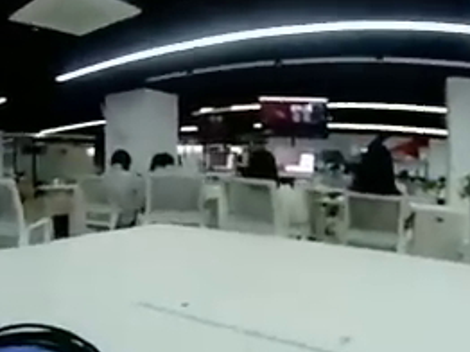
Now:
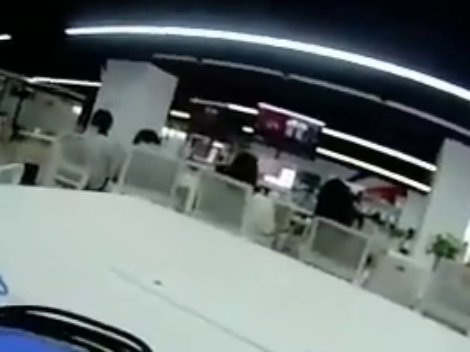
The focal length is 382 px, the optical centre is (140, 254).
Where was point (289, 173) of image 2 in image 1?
[308, 157]
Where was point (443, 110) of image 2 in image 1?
[436, 50]
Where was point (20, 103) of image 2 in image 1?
[34, 159]
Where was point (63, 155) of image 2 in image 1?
[87, 199]
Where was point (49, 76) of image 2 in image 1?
[54, 126]
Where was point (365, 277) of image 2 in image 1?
[408, 239]
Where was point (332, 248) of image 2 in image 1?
[370, 220]
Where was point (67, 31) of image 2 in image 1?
[57, 79]
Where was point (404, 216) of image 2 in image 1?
[432, 166]
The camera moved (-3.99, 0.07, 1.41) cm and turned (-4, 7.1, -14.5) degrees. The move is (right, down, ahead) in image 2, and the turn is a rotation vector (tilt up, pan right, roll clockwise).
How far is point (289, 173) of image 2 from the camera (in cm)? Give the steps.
In image 1: (308, 157)
Lens distortion: too large to triangulate
Estimated depth: about 319.6 cm
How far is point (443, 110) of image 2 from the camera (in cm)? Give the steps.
In image 1: (436, 50)
Lens distortion: too large to triangulate
Estimated depth: about 329.8 cm
